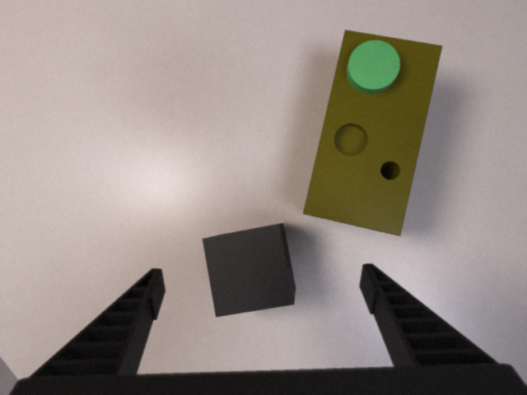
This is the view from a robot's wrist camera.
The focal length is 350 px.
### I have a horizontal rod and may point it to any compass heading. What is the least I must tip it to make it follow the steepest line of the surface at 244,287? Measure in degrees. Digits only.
0

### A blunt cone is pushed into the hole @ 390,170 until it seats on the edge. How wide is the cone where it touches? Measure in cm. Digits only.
1

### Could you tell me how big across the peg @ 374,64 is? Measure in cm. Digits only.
3

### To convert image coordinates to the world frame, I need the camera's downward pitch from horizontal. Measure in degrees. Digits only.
83

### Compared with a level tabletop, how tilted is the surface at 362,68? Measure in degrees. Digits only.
0

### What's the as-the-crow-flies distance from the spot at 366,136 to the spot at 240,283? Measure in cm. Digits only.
12

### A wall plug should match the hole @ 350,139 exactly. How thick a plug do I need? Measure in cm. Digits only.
2

